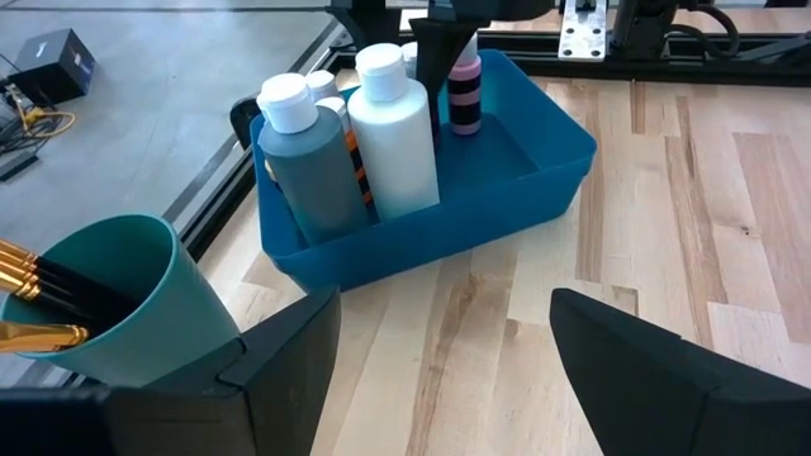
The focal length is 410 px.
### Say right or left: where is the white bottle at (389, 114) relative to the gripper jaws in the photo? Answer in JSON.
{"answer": "left"}

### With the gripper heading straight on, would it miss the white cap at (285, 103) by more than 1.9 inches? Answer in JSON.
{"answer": true}

